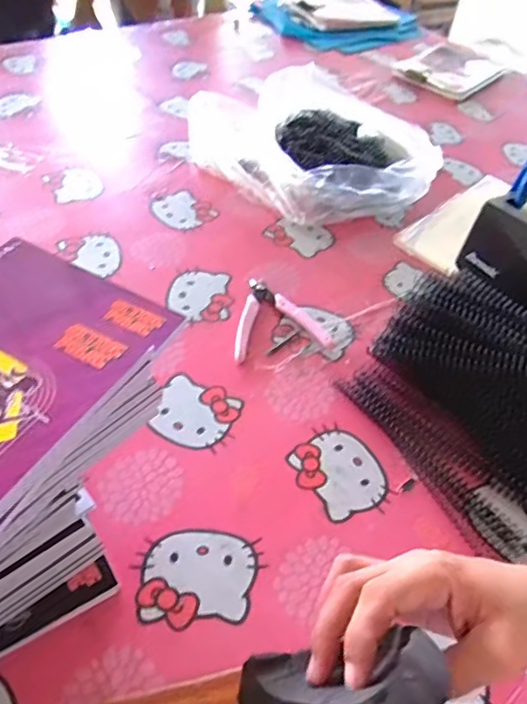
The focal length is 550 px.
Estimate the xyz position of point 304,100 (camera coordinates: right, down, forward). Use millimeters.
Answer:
(65, -405, 878)

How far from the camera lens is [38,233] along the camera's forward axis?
0.640 meters

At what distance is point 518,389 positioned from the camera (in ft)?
1.552

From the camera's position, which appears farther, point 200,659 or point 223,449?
point 223,449

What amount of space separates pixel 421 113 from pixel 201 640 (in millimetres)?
940

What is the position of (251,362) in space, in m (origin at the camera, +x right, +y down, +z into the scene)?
(-0.012, 0.010, 0.544)

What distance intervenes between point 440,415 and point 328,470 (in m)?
0.125

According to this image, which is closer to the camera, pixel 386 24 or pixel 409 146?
pixel 409 146

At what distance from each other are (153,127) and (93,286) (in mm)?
543

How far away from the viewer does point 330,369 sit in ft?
1.792

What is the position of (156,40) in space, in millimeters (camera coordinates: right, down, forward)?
(-209, -607, 1066)

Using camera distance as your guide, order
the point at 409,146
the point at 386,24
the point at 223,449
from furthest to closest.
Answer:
the point at 386,24 → the point at 409,146 → the point at 223,449

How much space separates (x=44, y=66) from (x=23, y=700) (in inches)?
38.04

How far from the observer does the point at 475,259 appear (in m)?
0.635

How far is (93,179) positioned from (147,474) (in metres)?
0.452

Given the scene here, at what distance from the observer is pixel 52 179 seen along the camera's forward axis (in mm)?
726

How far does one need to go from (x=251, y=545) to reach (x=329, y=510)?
71 mm

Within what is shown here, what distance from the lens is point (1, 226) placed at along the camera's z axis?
645 mm

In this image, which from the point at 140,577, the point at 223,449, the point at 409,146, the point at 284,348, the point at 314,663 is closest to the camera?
the point at 314,663

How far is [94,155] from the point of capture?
0.777 metres

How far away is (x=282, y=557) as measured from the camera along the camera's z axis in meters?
0.421

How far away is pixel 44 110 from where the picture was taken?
33.59 inches

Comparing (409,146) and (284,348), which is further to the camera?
(409,146)
